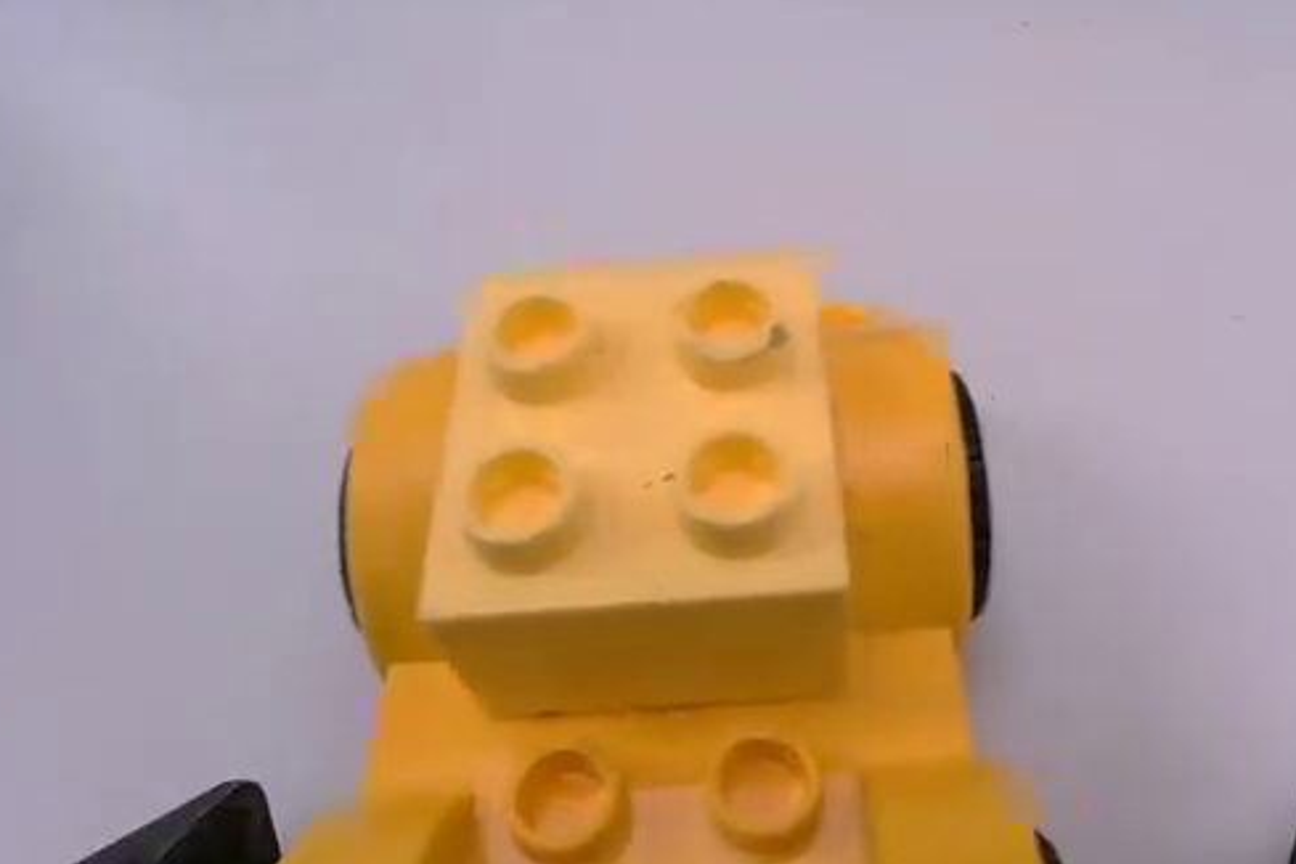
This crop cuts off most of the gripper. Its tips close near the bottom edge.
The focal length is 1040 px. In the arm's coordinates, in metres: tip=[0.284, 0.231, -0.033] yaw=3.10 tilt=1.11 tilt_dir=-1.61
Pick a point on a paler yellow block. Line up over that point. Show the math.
Paler yellow block: pixel (632, 473)
Going straight down, the gripper lands at: (790, 836)
Error right in the image: about -0.012 m
Error up in the image: about 0.018 m
Image right, in the arm's axes = (cos(yaw), sin(yaw)) = (cos(3.10), sin(3.10)) = (-0.999, 0.042)
Image up, in the arm's axes = (-sin(yaw), cos(yaw)) = (-0.042, -0.999)
Move = error right * image right + error up * image up = -0.012 * (-0.999, 0.042) + 0.018 * (-0.042, -0.999) = (0.011, -0.018) m
Target = tip + move = (0.284, 0.231) + (0.011, -0.018) = (0.295, 0.213) m
Length of the move = sqrt(0.011^2 + (-0.018)^2) = 0.021 m
Lined up before moving (within 0.02 m)? 0.021 >= 0.02, so no
